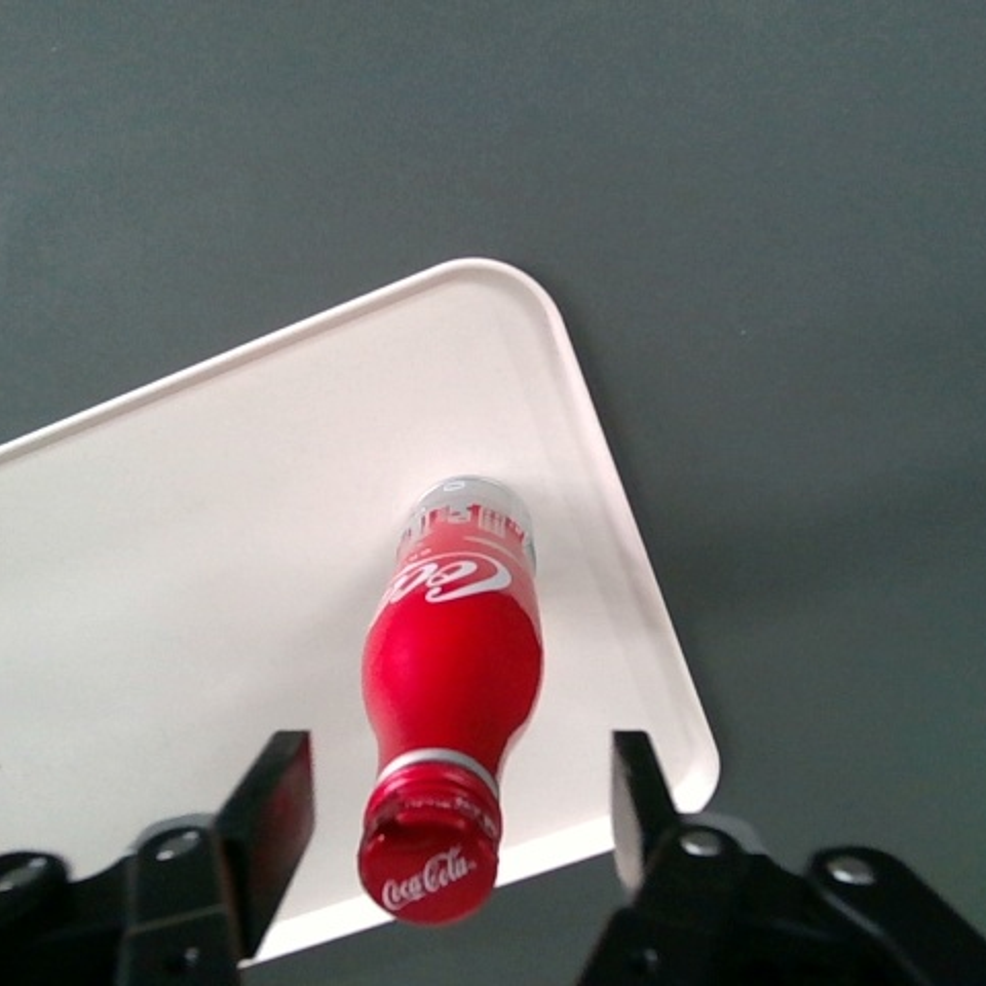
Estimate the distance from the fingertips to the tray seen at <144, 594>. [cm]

22.8 centimeters

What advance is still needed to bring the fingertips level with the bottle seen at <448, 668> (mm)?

29 millimeters

